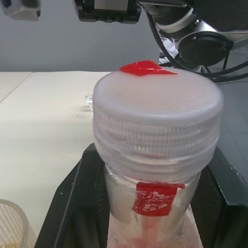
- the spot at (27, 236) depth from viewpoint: 131 millimeters
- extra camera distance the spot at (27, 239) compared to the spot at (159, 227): 63 millimeters
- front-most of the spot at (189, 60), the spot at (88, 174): the spot at (88, 174)
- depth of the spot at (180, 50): 281 millimeters
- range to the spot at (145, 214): 63 millimeters
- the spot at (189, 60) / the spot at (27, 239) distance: 275 millimeters
